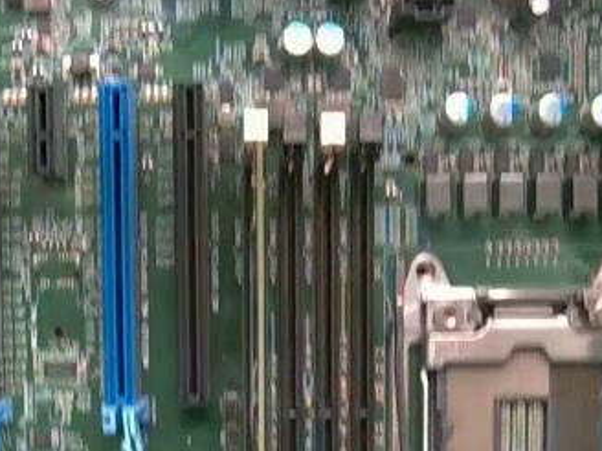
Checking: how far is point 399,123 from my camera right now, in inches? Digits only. 8.5
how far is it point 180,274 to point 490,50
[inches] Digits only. 4.3
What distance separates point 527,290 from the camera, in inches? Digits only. 8.4
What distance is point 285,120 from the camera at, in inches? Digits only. 7.7
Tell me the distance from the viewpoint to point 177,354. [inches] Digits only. 8.1
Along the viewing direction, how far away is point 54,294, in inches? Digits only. 8.1
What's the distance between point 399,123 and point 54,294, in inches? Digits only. 4.4
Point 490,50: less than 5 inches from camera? no
